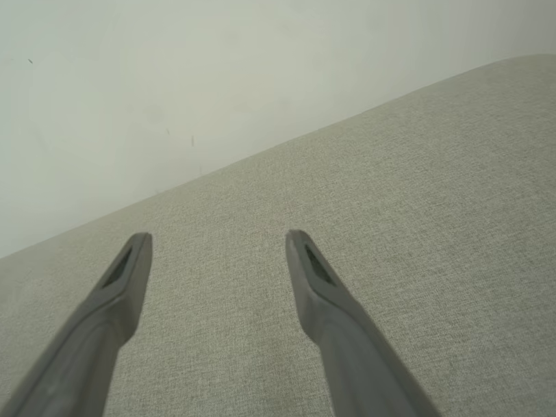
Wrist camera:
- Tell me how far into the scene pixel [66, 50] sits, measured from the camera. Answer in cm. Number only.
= 53.1
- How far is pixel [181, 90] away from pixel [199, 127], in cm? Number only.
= 7.0
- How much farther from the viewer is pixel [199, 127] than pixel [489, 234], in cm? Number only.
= 38.9
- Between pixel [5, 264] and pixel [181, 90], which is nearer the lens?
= pixel [5, 264]
